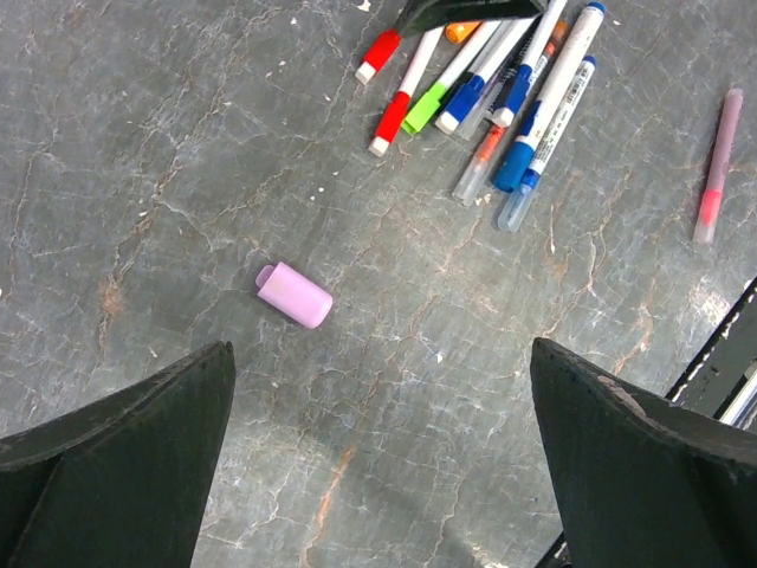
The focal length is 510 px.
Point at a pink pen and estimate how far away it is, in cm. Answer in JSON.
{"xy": [735, 95], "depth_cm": 38.5}
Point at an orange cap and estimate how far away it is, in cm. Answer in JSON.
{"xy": [460, 36], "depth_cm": 32.3}
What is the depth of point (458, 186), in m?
0.327
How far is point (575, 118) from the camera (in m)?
0.355
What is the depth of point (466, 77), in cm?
32.4
